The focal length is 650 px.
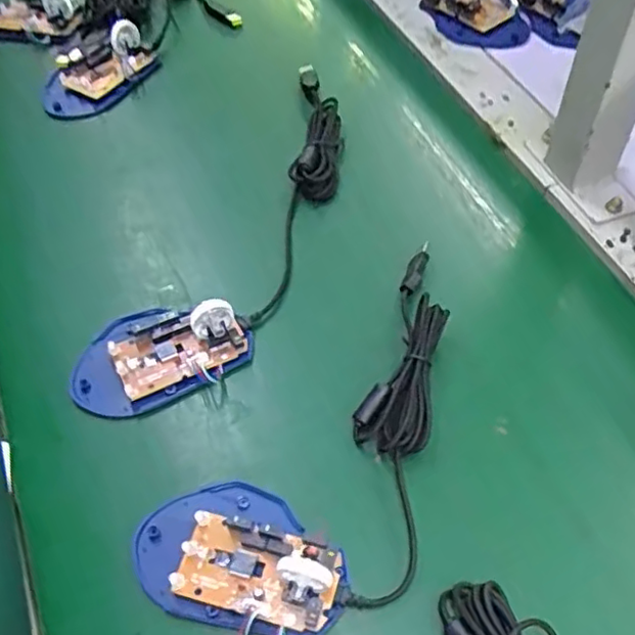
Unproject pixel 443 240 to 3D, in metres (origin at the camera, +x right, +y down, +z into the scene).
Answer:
(0.087, -0.051, 0.464)

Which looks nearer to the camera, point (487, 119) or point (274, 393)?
point (274, 393)

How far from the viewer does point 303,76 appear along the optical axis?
57.2 cm

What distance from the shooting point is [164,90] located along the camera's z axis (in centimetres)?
56.8

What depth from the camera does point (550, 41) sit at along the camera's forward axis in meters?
0.613

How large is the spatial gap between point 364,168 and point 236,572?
32.0 cm

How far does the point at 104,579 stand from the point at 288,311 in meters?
0.199

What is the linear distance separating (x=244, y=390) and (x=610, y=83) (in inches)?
11.50

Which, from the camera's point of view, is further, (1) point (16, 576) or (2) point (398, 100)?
(2) point (398, 100)

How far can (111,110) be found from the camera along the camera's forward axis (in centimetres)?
57.1

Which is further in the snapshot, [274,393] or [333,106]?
[333,106]

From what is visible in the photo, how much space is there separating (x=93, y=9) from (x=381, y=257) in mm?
399

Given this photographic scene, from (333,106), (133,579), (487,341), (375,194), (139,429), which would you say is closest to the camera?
(133,579)

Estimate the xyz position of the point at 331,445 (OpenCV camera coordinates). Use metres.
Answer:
(0.008, 0.074, 0.362)

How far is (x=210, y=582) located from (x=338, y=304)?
199 mm

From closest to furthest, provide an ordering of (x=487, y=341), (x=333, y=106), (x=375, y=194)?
(x=487, y=341) → (x=375, y=194) → (x=333, y=106)

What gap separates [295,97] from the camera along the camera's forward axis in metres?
0.579

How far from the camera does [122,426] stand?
1.234ft

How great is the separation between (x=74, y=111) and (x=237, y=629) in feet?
1.522

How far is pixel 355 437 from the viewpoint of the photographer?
36.1 centimetres

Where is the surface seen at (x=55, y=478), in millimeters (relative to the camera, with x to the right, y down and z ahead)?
(-151, 93, 361)

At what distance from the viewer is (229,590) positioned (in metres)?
0.301

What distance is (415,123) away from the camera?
52.4 cm
